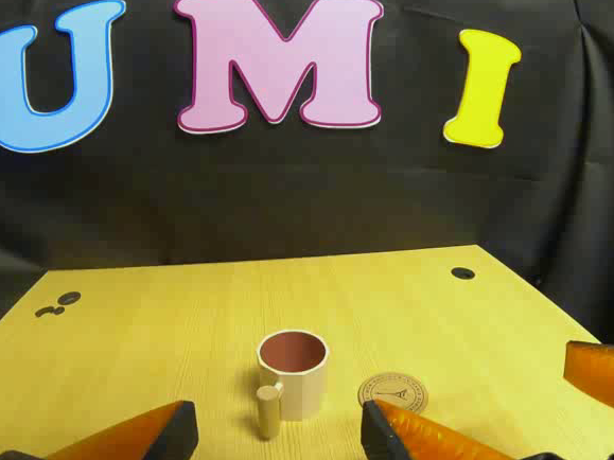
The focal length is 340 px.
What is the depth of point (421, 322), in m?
0.517
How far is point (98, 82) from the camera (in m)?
0.440
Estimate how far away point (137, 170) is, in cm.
56.8
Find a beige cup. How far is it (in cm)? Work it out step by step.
Pixel: (292, 351)
Opposite edges: (260, 375), (325, 375)
Size in the image = 325 - 260 = 65 px
Real size ≈ 6.7 cm
Distance = focal length · real size / size in the image = 340 · 6.7 / 65 = 35.0 cm
